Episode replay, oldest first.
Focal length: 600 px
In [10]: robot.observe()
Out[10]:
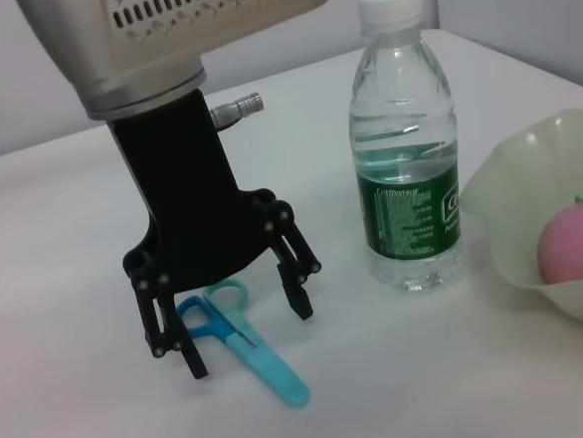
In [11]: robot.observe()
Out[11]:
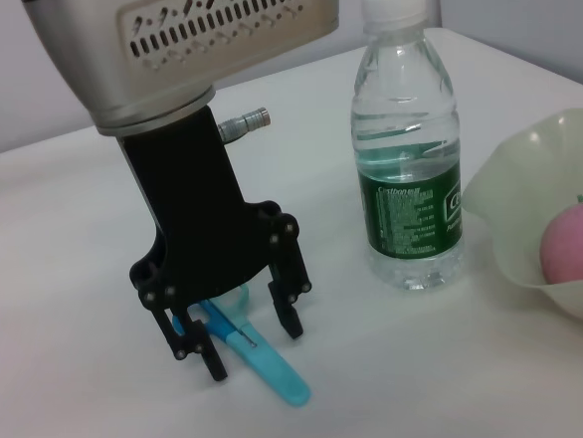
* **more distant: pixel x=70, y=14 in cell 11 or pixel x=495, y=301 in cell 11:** Pixel x=495, y=301 in cell 11.
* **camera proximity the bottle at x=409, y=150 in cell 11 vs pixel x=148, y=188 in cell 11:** Pixel x=148, y=188 in cell 11.
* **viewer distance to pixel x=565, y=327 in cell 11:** 0.327 metres.
